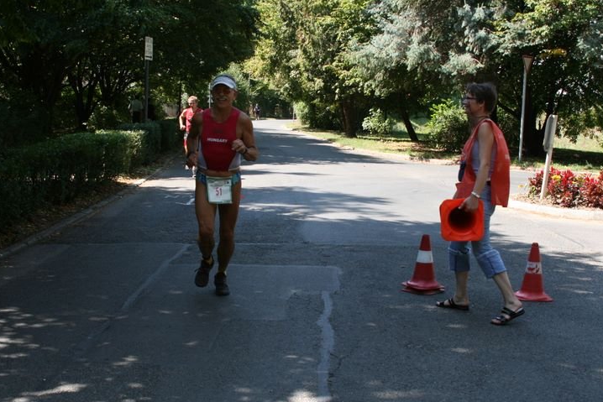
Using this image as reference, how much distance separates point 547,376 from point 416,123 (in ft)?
192

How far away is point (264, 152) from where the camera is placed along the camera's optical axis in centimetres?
2697

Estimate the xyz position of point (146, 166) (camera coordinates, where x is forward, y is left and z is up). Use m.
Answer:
(18.38, 4.13, 0.92)

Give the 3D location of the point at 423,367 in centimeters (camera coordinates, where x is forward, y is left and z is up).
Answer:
(456, -81, -110)

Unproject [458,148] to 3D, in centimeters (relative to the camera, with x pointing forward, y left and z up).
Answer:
(3029, -683, 231)

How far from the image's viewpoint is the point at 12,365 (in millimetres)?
4521

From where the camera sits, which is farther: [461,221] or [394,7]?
[394,7]

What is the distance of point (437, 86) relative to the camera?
27.9 m

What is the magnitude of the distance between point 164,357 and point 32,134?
18125mm

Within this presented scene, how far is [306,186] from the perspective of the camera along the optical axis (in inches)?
599

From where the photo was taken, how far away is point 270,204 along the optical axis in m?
12.3

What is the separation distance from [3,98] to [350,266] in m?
19.2

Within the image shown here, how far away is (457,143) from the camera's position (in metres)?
30.4

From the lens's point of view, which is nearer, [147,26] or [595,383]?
[595,383]

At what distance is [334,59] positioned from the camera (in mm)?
39018

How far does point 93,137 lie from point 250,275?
23.4 feet

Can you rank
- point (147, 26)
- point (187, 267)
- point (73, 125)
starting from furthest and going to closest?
point (73, 125) → point (147, 26) → point (187, 267)

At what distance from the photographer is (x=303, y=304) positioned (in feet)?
19.8

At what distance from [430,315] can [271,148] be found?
24644 millimetres

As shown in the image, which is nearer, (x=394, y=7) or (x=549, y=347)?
(x=549, y=347)

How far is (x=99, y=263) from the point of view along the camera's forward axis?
758cm

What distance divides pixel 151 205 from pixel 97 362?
7650 millimetres

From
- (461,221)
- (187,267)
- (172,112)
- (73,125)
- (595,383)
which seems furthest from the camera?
(172,112)
